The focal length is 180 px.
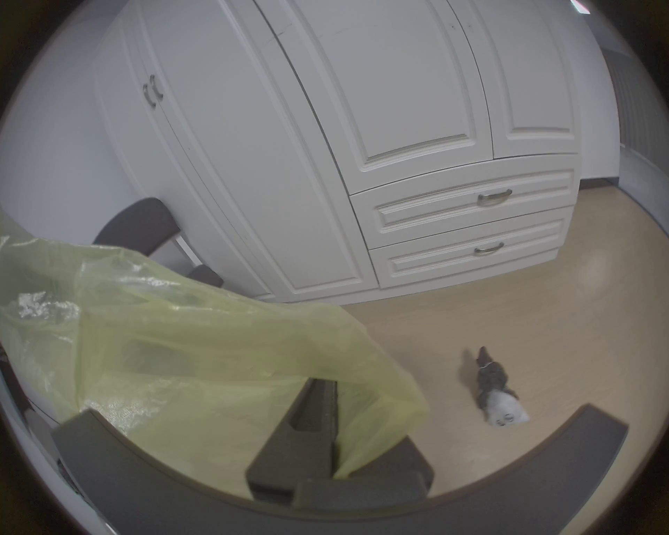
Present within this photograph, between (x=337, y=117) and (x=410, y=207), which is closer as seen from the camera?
(x=337, y=117)

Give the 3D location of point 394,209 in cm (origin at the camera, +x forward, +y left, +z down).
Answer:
(45.8, -16.0, -15.8)

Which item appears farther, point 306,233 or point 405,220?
point 306,233

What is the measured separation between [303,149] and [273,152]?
7.8 centimetres

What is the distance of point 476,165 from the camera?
338 millimetres

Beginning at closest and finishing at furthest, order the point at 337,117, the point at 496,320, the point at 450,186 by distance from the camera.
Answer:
the point at 337,117, the point at 450,186, the point at 496,320

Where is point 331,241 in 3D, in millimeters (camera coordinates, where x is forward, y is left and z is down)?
(557, 10, -85)

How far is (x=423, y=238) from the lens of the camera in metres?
0.501

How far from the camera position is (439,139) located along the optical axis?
0.325 metres

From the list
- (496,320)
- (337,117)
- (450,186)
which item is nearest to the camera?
(337,117)

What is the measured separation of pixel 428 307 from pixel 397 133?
56.2 cm

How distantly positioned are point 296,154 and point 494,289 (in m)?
0.784

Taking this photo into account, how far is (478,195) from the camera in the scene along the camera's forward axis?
1.259 ft

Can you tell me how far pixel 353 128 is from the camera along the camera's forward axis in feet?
1.123

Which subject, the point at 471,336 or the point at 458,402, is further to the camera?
the point at 471,336

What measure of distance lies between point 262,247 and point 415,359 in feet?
2.050

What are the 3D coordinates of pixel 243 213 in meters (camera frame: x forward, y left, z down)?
(0.522, 0.291, -0.174)

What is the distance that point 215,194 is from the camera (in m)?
0.483

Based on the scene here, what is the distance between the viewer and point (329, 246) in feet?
1.868

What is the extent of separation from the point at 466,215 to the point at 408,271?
25.8cm

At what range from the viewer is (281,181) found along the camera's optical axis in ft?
1.462

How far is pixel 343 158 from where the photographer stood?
390 mm

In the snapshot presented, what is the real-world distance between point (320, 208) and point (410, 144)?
0.281m
